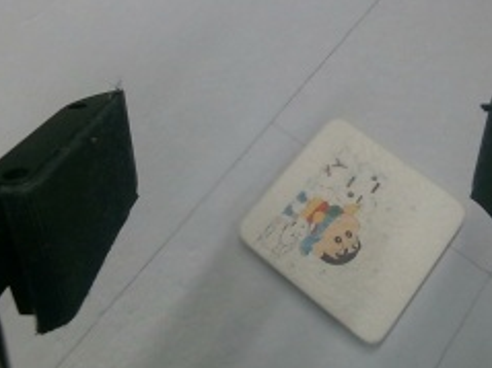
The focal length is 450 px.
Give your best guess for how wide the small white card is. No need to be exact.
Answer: I'd estimate 6 centimetres.
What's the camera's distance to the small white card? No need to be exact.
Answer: That's 15 centimetres.
